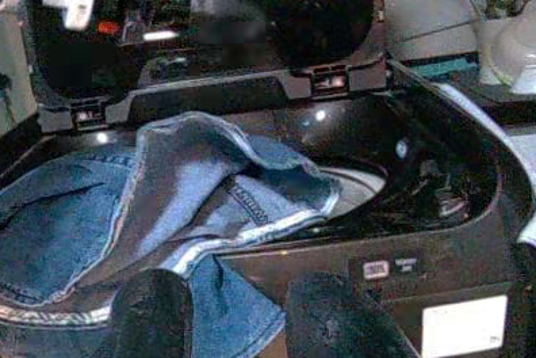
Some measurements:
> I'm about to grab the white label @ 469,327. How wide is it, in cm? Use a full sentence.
The real-world width of the white label @ 469,327 is close to 5.8 centimetres.
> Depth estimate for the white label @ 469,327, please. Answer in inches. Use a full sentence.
The distance between the lens and the white label @ 469,327 is 15.7 inches.
